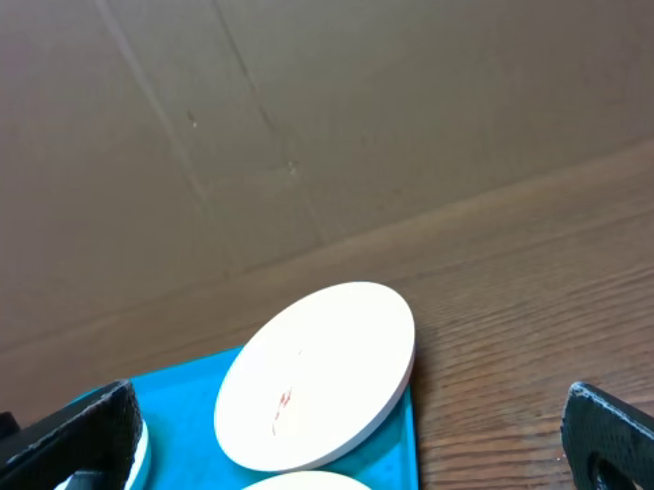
Query: What's the camera depth reading for pixel (x=537, y=57)? Tell me briefly.
Result: About 50.1 centimetres.
Query: Say the depth of pixel (x=521, y=26). Tell me briefly.
Result: About 49.0 centimetres from the camera.
Query: depth of pixel (x=126, y=147)
Tell me briefly.
Result: I'd estimate 63.3 centimetres.
Query: How far do you reckon pixel (x=126, y=147) is from pixel (x=537, y=57)? Tell me briefly.
Result: The distance is about 55.1 centimetres.
